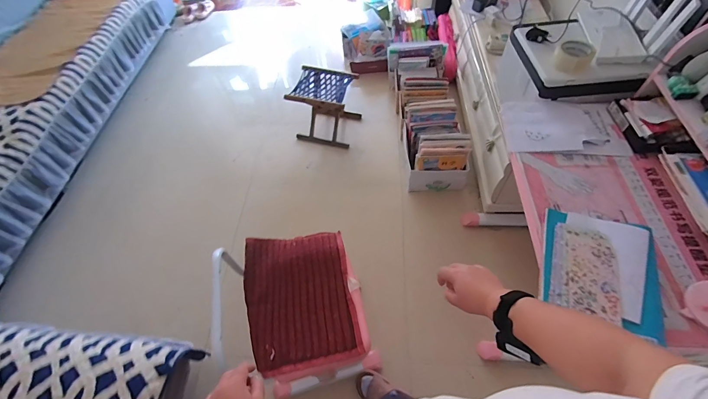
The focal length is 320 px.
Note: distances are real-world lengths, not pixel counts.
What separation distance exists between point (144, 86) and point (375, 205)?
5.595 ft

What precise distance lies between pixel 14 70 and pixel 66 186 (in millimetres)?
634

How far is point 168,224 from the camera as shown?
1526 mm

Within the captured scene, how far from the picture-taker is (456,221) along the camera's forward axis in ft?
5.191

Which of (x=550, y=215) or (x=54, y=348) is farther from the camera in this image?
(x=54, y=348)

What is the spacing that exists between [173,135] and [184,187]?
0.652 m

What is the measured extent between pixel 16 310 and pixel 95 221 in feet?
1.700

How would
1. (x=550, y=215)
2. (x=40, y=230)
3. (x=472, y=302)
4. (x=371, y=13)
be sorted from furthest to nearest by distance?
(x=371, y=13) → (x=40, y=230) → (x=550, y=215) → (x=472, y=302)

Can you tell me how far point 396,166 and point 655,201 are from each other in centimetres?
106.8

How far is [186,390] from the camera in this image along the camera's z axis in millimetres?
1178

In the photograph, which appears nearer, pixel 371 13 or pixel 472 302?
pixel 472 302

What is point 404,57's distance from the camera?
182.3 centimetres

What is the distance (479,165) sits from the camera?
1618mm

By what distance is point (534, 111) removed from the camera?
0.986m

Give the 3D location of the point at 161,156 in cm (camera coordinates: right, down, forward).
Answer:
(-124.1, -27.5, 205.8)

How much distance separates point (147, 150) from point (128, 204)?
36.7 cm

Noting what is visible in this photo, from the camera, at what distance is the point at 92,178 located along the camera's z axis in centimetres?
174.9

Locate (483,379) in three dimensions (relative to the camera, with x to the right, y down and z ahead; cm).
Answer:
(47.4, 66.0, 117.1)

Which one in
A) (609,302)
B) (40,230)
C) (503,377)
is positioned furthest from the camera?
(40,230)

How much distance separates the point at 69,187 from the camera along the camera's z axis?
5.476ft

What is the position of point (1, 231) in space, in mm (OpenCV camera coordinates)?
(-1527, 140, 1386)

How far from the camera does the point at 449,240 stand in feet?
5.128

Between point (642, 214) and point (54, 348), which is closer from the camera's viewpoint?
point (642, 214)
